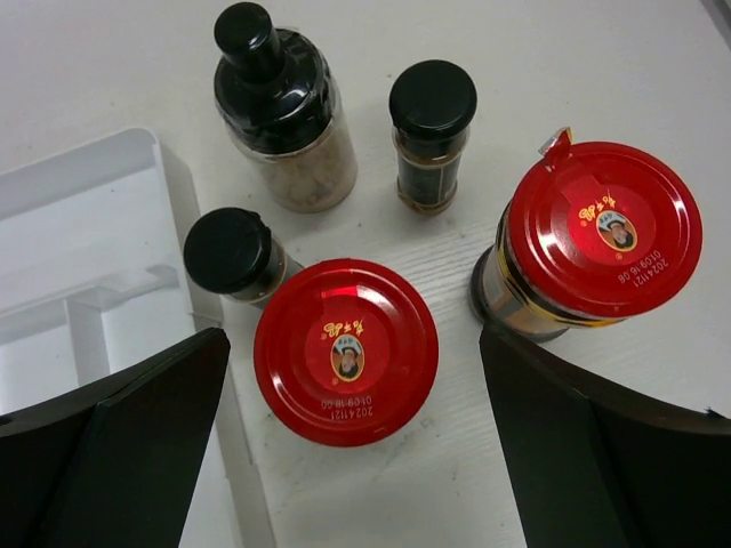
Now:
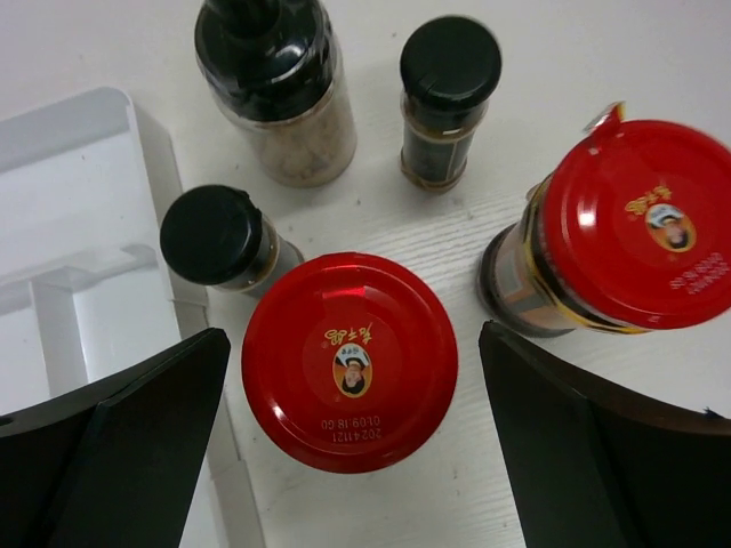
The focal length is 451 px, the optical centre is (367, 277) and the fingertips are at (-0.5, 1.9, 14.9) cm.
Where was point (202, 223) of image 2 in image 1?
[219, 239]
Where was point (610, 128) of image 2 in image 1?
[561, 149]
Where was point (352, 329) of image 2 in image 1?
[347, 322]
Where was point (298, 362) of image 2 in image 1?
[301, 352]
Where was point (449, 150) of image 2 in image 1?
[437, 174]
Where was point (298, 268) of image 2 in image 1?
[300, 273]
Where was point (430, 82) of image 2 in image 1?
[415, 116]
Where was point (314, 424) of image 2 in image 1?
[315, 404]
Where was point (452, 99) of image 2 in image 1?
[436, 130]
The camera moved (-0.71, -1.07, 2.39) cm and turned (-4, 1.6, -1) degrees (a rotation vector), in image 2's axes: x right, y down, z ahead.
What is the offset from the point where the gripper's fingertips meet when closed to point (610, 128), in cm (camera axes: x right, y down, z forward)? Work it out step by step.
In image 1: (561, 149)
Lens distortion: small
Without the rotation = (561, 149) rotated by (4, -1.6, 1) degrees = (553, 119)
Parallax in x = 553 − 610 = -57 px
Pixels from centre = 553 − 367 = 186 px
Depth = (focal length × move right − pixels from centre × move ahead) ÷ parallax = (451 × (-0.71) − 186 × 2.39) ÷ (-57) = (-320.21 − 444.54) ÷ (-57) = -764.75 ÷ (-57) = 13.4 cm
Right of the camera = (x − centre x) × depth ÷ focal length = (610 − 367) × 13.4 ÷ 451 = 7.2 cm
Down from the camera = (y − centre y) × depth ÷ focal length = (128 − 277) × 13.4 ÷ 451 = -4.4 cm
From the fingertips = (right, down, depth) − fingertips = (7.2, -4.4, 13.4) − (-0.5, 1.9, 14.9) = (7.7, -6.3, -1.5) cm
Is that point where the fingertips would close? no
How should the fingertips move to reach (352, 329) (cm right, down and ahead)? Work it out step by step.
In image 1: (347, 322)
Lens distortion: small
Without the rotation = (347, 322) rotated by (4, -1.6, 1) degrees = (334, 290)
Parallax in y = 290 − 329 = -39 px
Pixels from centre = 290 − 277 = 13 px
Depth = (focal length × move down − pixels from centre × move ahead) ÷ parallax = (451 × (-1.07) − 13 × 2.39) ÷ (-39) = (-482.57 − 31.07) ÷ (-39) = -513.64 ÷ (-39) = 13.2 cm
Right of the camera = (x − centre x) × depth ÷ focal length = (352 − 367) × 13.2 ÷ 451 = -0.4 cm
Down from the camera = (y − centre y) × depth ÷ focal length = (329 − 277) × 13.2 ÷ 451 = 1.5 cm
From the fingertips = (right, down, depth) − fingertips = (-0.4, 1.5, 13.2) − (-0.5, 1.9, 14.9) = (0.1, -0.4, -1.7) cm
Is that point where the fingertips would close? maybe
